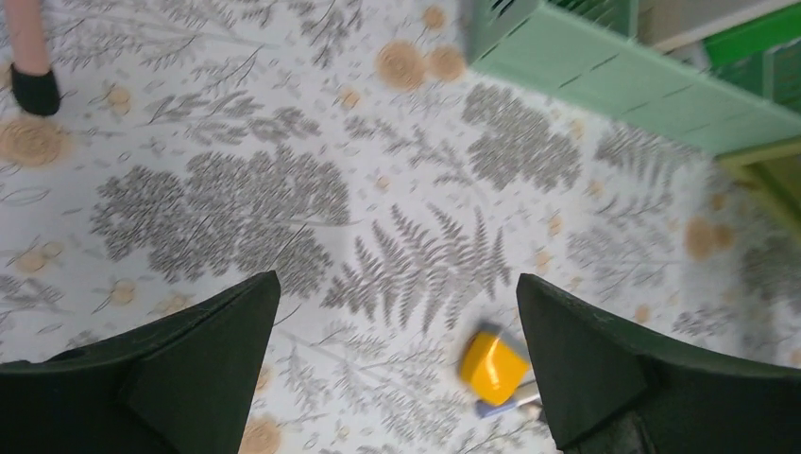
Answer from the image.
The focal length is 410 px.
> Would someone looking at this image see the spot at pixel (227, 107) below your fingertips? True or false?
False.
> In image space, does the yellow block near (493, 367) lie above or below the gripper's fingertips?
In the picture, the yellow block near (493, 367) is below the gripper's fingertips.
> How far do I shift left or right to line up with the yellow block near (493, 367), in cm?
That's 7.0 cm to the right.
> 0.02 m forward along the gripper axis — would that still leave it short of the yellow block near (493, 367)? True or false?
true
